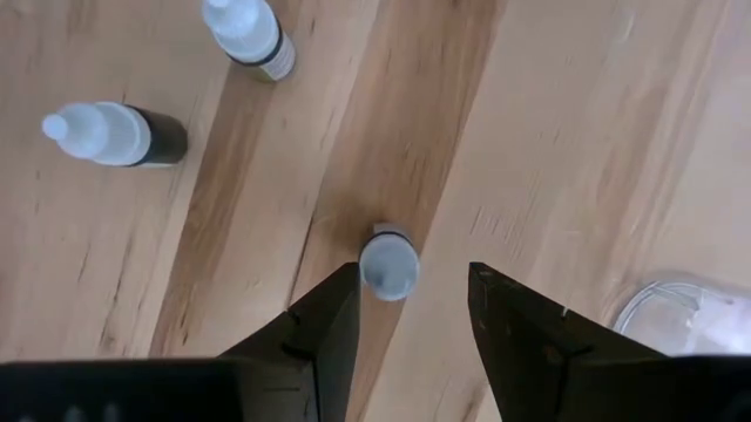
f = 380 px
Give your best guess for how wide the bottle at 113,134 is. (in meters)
Around 0.018 metres.
